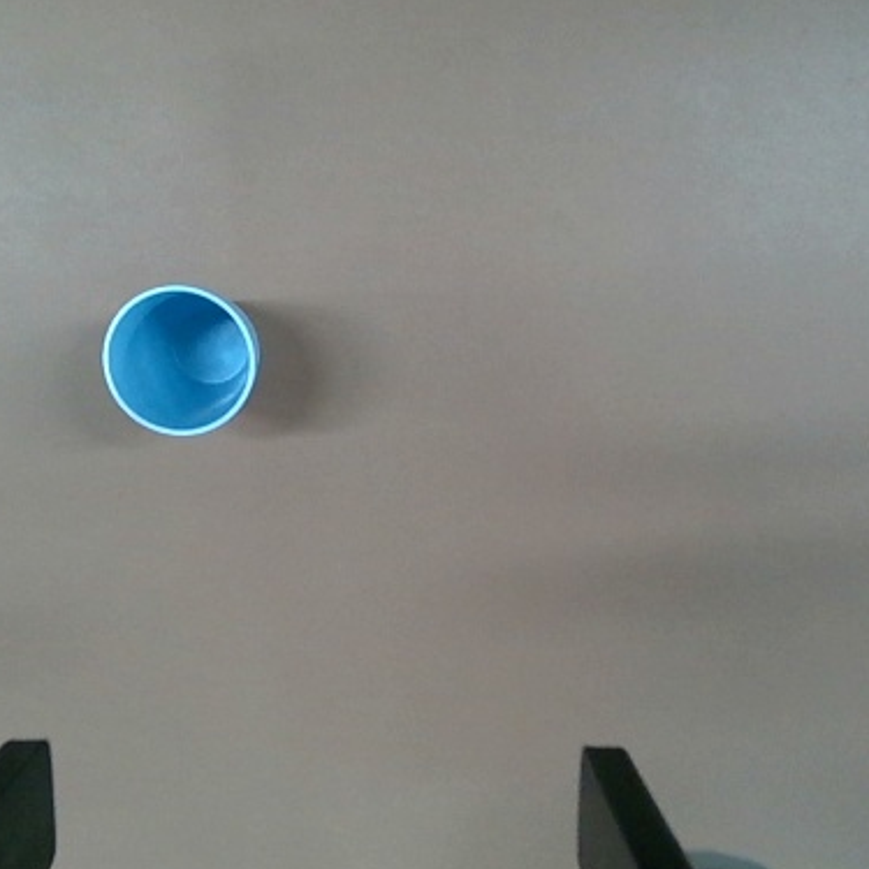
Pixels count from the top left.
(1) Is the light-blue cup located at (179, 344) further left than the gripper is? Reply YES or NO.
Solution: YES.
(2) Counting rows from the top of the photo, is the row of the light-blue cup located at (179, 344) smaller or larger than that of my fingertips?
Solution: Smaller.
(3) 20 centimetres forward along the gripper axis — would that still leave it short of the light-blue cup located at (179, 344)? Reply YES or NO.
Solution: YES.
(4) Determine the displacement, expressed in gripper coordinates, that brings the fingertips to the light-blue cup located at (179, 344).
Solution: Left 11.3 centimetres, then up 7.3 centimetres, then forward 41.1 centimetres.
